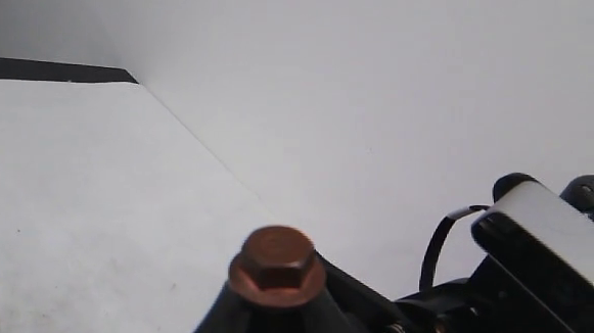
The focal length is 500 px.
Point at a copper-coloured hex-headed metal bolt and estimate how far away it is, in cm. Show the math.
Pixel: (277, 271)
Endpoints: (243, 245), (316, 294)
Span in pixels = sqrt((316 - 243)**2 + (294 - 245)**2) = 88 px
Physical span ~ 1.7 cm
Depth = focal length * physical span / span in pixels = 500 * 1.7 / 88 = 9.7 cm
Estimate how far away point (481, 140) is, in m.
0.636
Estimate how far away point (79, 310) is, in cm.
43.3
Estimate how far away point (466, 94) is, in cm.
63.1
